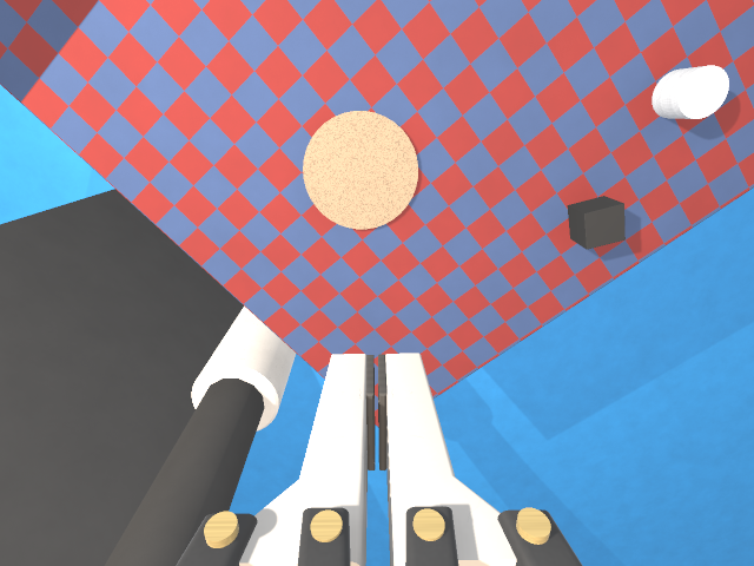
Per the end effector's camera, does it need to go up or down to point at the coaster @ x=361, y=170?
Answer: up
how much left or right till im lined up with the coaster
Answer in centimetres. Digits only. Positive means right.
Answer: -1.1
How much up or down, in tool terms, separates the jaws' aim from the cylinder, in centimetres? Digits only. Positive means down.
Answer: -7.8
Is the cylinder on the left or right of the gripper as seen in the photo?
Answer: right
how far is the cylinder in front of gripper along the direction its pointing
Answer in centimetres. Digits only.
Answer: 23.8
